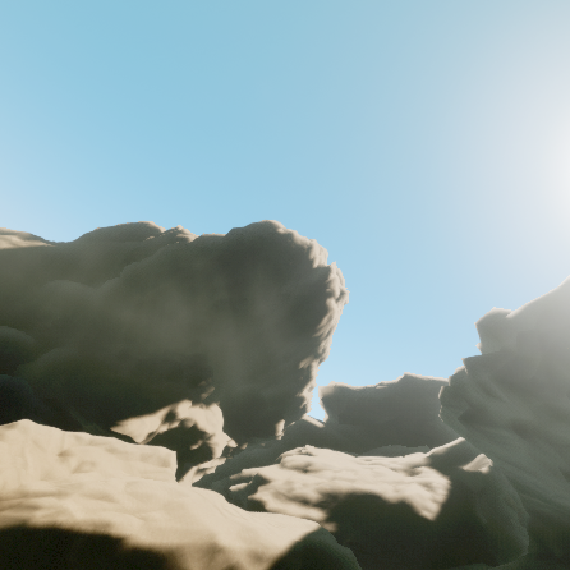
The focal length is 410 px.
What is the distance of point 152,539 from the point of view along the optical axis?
579cm

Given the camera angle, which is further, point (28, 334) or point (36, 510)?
point (28, 334)

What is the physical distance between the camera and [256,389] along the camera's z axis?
42708 mm

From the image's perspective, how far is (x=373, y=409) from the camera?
61374 millimetres

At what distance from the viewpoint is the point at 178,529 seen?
612 cm

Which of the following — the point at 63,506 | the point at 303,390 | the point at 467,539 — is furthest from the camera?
the point at 303,390

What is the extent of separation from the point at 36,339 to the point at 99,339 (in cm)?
598

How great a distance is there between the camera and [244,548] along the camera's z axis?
20.1 feet

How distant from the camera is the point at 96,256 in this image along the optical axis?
149ft

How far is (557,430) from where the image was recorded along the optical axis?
9.76m

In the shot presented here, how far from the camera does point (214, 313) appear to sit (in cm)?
3352

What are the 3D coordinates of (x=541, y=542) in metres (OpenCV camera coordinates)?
(10.35, 10.48, 16.31)

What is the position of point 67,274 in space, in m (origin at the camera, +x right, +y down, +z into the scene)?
(-22.09, -0.97, 40.57)

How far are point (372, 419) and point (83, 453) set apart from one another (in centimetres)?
5892

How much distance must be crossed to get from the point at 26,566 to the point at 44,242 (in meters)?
47.4

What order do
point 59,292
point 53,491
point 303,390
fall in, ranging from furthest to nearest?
point 303,390, point 59,292, point 53,491

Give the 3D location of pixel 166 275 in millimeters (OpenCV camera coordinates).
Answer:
(-10078, -691, 34383)

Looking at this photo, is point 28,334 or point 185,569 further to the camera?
point 28,334

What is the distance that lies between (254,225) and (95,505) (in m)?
35.1

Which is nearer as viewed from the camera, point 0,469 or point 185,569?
point 185,569

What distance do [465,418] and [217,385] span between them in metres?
23.8

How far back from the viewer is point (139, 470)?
29.0 feet

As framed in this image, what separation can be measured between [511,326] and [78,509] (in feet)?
31.9
